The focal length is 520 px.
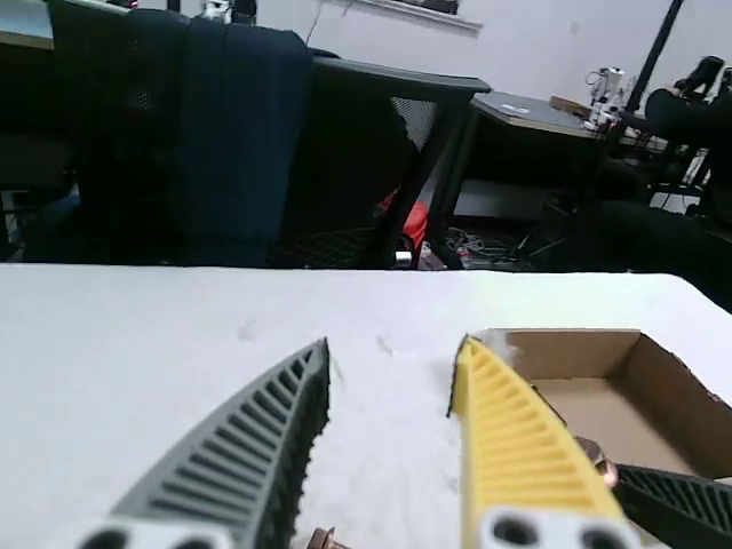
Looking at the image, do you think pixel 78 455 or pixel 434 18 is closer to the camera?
pixel 78 455

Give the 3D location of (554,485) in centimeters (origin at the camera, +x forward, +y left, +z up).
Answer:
(7.5, -2.8, -3.1)

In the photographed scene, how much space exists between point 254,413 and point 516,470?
0.166 feet

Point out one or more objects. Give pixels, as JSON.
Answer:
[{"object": "dark chair", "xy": [355, 137]}]

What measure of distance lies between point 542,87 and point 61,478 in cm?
237.0

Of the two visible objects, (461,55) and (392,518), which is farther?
(461,55)

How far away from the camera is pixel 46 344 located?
0.300 m

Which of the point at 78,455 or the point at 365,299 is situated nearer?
the point at 78,455

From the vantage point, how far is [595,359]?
411 mm

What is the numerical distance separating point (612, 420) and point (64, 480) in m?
0.350

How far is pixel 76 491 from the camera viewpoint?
0.235m

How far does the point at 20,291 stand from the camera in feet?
1.088

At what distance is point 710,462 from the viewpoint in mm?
349

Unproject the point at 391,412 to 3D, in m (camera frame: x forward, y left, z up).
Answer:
(0.324, -0.021, -0.089)

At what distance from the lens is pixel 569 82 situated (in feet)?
7.369

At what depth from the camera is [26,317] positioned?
12.36 inches

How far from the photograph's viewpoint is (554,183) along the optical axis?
2.209 meters
